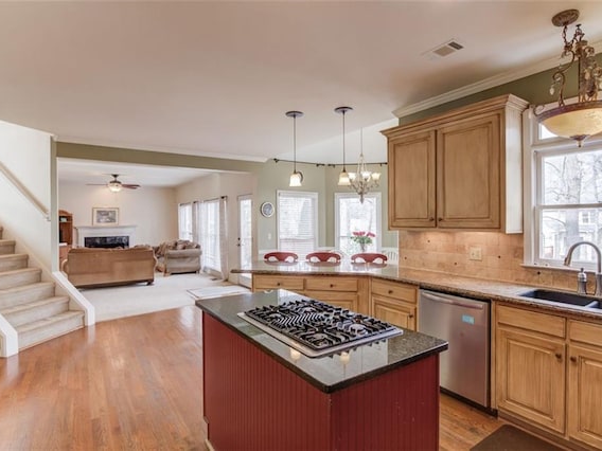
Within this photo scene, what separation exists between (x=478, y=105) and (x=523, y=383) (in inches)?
80.6

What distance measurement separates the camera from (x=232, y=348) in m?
1.86

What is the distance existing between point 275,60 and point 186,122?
189 centimetres

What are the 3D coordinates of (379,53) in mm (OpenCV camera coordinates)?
(554, -1206, 2421)

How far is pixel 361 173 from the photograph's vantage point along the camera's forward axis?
518 centimetres

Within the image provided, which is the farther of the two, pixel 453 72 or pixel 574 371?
pixel 453 72

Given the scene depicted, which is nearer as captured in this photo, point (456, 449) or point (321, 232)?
point (456, 449)

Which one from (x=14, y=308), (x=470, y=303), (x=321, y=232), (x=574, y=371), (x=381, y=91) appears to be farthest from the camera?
(x=321, y=232)

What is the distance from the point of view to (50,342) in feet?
13.8

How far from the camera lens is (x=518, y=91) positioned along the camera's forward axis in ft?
9.16

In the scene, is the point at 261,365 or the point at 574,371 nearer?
the point at 261,365

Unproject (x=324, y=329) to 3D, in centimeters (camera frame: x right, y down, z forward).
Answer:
(11, 49, 162)

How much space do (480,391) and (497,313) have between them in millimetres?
607

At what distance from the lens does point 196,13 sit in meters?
1.95

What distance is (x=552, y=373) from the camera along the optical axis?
2.12 m

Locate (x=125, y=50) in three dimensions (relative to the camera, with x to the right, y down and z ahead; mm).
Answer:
(-1191, -1193, 2373)

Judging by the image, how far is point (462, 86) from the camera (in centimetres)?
304

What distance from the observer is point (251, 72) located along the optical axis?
2724 mm

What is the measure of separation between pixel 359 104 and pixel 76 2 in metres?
2.40

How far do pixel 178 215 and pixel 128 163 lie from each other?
7.15 metres

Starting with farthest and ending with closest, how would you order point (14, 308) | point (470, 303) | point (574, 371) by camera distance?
point (14, 308) > point (470, 303) > point (574, 371)

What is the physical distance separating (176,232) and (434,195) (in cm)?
1070

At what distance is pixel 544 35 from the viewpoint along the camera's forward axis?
2209mm
